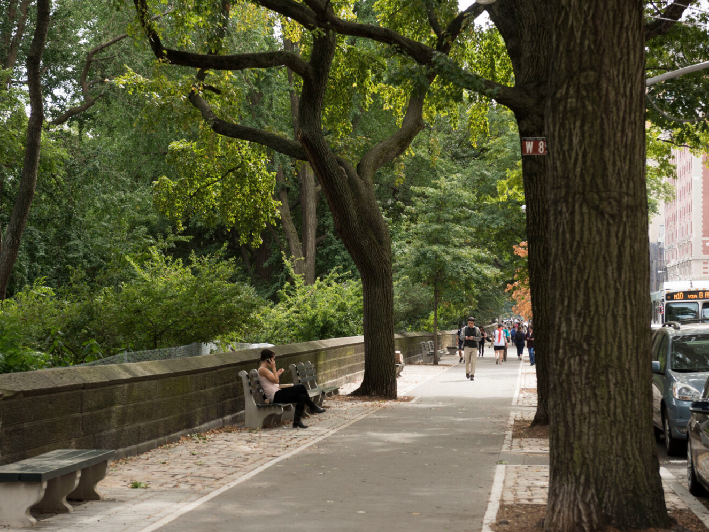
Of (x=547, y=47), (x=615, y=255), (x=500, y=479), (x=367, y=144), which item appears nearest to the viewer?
(x=615, y=255)

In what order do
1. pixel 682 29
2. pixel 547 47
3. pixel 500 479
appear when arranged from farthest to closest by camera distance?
pixel 682 29 > pixel 547 47 > pixel 500 479

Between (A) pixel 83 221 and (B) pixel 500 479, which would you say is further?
(A) pixel 83 221

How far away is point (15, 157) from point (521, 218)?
69.6 ft

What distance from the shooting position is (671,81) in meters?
20.7

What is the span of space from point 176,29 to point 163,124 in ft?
14.9

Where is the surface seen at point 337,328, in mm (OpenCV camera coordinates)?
(-532, 1914, 29303)

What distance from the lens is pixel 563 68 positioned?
296 inches

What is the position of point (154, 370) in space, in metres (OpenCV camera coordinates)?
(-2.57, 1.34, 12.24)

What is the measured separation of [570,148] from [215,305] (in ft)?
31.7

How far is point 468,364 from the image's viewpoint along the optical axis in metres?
28.4

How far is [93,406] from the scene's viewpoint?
1059cm

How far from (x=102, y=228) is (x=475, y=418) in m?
20.6

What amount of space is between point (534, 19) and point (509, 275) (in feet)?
106

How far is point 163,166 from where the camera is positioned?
1613 inches

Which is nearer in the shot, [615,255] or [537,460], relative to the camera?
[615,255]

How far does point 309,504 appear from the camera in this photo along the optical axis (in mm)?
8626

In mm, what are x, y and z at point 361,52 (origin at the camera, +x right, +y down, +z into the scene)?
(166, -4948, 22254)

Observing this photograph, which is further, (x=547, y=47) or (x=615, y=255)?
(x=547, y=47)

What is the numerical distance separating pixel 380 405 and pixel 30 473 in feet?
40.8

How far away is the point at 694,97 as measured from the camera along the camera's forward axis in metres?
20.8

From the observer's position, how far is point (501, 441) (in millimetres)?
13598

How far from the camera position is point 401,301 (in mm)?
40738
